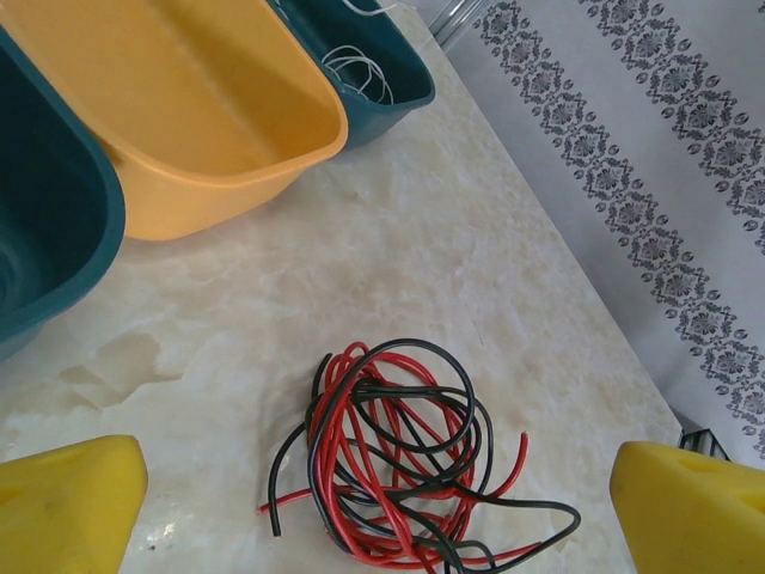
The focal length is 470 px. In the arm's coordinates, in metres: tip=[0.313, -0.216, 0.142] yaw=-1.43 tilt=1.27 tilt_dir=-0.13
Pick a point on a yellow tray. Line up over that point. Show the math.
Yellow tray: pixel (208, 107)
Going straight down, the gripper lands at: (151, 563)
Gap right in the image ≈ -0.048 m, after correcting for the viewing angle (in raw pixels, the point is right of the landing spot)
Gap up in the image ≈ 0.250 m
Image right, in the arm's axes = (cos(yaw), sin(yaw)) = (cos(-1.43), sin(-1.43)) = (0.140, -0.990)
Image up, in the arm's axes = (-sin(yaw), cos(yaw)) = (0.990, 0.140)
Move = gap right * image right + gap up * image up = -0.048 * (0.140, -0.990) + 0.250 * (0.990, 0.140) = (0.241, 0.083) m
Goal = tip + move = (0.313, -0.216) + (0.241, 0.083) = (0.554, -0.133) m
Distance to move = sqrt(0.241^2 + 0.083^2) = 0.255 m
Lined up before moving (within 0.02 m)? 0.255 >= 0.02, so no
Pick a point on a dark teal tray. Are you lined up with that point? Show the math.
Dark teal tray: pixel (62, 206)
Going straight down, the gripper lands at: (151, 563)
Gap right in the image ≈ -0.079 m
Gap up in the image ≈ 0.099 m
Image right, in the arm's axes = (cos(yaw), sin(yaw)) = (cos(-1.43), sin(-1.43)) = (0.140, -0.990)
Image up, in the arm's axes = (-sin(yaw), cos(yaw)) = (0.990, 0.140)
Move = gap right * image right + gap up * image up = -0.079 * (0.140, -0.990) + 0.099 * (0.990, 0.140) = (0.087, 0.092) m
Goal = tip + move = (0.313, -0.216) + (0.087, 0.092) = (0.400, -0.124) m
Distance to move = sqrt(0.087^2 + 0.092^2) = 0.127 m
Lined up (within 0.02 m)? 0.127 >= 0.02, so no
